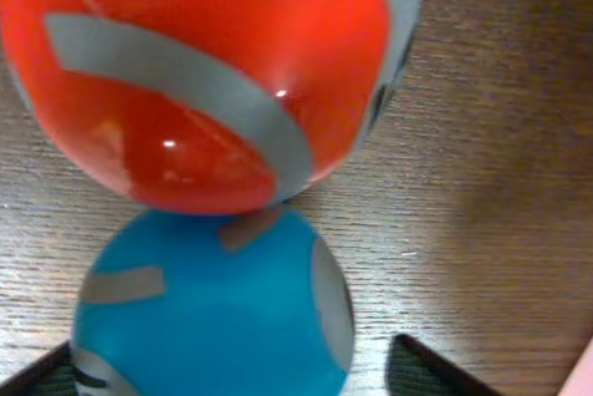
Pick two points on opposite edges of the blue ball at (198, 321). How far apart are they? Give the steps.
Actual size ≈ 5.1 cm
Endpoints: (75, 321), (352, 321)
Size in pixels = 352 − 75 = 277 px
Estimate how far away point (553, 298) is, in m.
0.129
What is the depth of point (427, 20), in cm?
9.5
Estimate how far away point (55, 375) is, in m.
0.077
